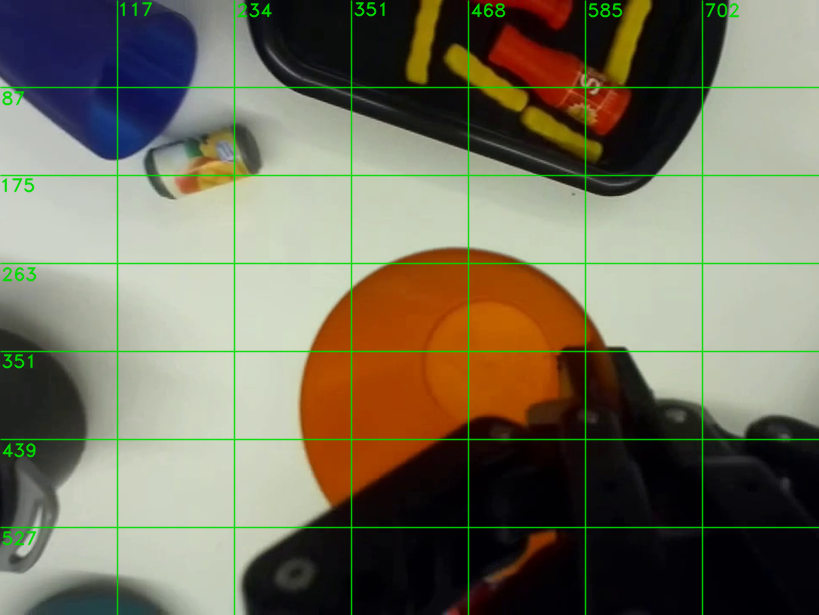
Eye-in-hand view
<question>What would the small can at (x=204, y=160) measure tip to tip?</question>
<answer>Approx. 5.8 cm</answer>
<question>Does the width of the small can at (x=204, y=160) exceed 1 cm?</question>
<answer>Yes</answer>
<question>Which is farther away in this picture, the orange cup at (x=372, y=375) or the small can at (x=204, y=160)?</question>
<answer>The small can</answer>
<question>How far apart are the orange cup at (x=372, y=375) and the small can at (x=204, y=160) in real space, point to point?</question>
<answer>Approx. 20.5 cm</answer>
